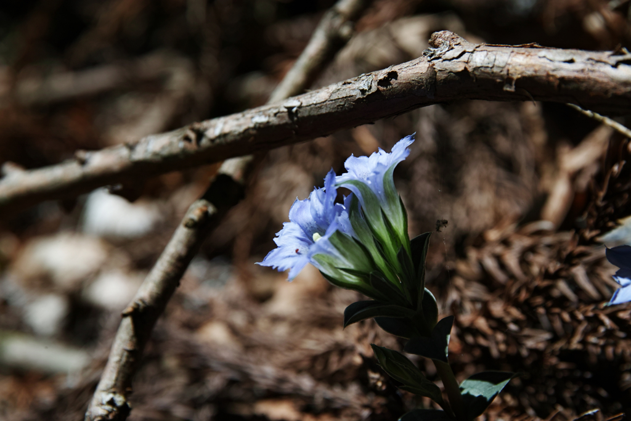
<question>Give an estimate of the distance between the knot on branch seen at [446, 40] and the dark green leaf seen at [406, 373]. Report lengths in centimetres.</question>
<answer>10.1</answer>
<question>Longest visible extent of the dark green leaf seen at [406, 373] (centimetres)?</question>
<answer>2.7</answer>
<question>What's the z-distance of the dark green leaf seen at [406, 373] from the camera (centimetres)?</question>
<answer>15.3</answer>
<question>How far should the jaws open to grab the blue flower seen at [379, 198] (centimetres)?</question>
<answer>1.8</answer>
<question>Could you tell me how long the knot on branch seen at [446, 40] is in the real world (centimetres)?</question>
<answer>1.2</answer>
